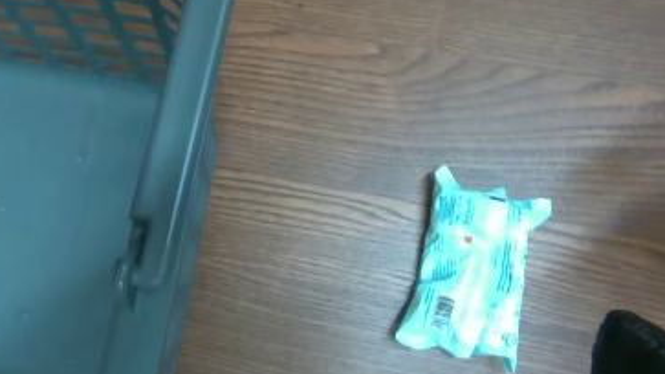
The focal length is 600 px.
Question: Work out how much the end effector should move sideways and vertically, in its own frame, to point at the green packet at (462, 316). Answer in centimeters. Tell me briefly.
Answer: Go 12.8 centimeters to the right and 21.6 centimeters down.

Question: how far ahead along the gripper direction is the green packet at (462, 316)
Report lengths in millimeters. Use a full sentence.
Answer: The remaining forward travel before the fingers are even with the green packet at (462, 316) is 235 millimeters.

